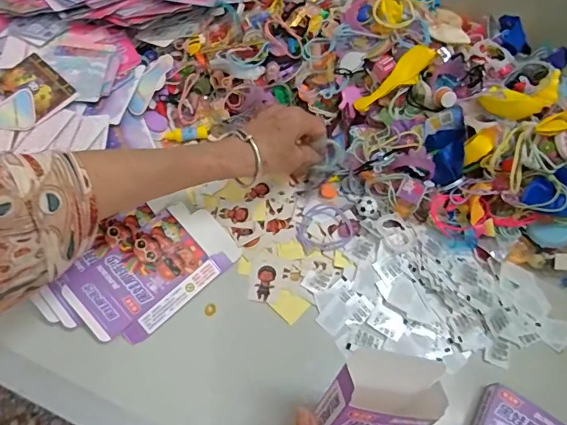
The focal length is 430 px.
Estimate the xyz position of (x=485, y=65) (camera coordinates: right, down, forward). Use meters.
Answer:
(0.231, -0.169, 0.487)

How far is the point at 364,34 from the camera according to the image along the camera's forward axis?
0.478 meters

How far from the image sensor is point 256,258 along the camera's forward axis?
43.4 centimetres

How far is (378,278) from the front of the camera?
1.379 ft

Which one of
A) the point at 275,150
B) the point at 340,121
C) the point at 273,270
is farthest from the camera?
the point at 340,121

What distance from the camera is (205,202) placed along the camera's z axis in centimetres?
46.3

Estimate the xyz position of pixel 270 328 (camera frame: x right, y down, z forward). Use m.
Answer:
(-0.013, 0.109, 0.405)

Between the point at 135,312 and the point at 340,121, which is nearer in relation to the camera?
the point at 135,312

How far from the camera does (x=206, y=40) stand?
515 millimetres

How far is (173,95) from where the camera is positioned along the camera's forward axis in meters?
0.513

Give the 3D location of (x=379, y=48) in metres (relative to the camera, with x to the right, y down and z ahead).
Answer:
(0.108, -0.184, 0.476)

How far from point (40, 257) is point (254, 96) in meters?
0.282

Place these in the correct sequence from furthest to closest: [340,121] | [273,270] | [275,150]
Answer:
[340,121] > [273,270] > [275,150]

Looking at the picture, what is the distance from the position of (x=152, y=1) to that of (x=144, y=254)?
33.3cm

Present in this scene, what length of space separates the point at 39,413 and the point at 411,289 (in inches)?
34.98

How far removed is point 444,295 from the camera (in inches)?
16.19

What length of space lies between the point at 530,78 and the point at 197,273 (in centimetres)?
42.2

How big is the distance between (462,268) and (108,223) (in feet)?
1.140

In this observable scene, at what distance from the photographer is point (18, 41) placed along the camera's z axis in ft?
1.771

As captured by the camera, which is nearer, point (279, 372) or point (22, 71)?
point (279, 372)

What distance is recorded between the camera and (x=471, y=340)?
15.81 inches

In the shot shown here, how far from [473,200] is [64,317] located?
1.308ft

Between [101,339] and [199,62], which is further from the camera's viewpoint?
[199,62]
